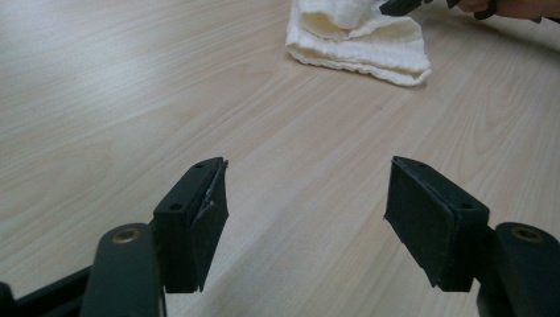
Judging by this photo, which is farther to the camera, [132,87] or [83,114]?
[132,87]

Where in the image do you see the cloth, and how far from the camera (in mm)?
(359,40), 282 mm

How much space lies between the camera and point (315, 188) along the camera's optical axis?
0.589 feet

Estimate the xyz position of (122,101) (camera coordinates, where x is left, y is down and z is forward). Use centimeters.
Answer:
(11.0, -4.0, 19.9)

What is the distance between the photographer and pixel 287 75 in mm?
244

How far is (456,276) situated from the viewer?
72 mm

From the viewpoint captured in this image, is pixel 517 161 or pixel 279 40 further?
pixel 279 40

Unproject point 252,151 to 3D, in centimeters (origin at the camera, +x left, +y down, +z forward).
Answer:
(1.8, -0.5, 19.0)

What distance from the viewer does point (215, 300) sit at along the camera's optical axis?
133 millimetres

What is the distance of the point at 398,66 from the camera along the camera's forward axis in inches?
10.27

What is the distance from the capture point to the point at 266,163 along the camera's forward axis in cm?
18.6

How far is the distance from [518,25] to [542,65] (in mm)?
100

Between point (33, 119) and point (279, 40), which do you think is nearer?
point (33, 119)

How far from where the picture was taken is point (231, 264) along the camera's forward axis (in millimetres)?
144

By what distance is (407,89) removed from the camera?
25.9 cm

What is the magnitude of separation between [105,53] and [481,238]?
266mm

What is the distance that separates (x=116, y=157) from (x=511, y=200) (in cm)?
26.2

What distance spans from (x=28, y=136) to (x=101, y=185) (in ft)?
0.196
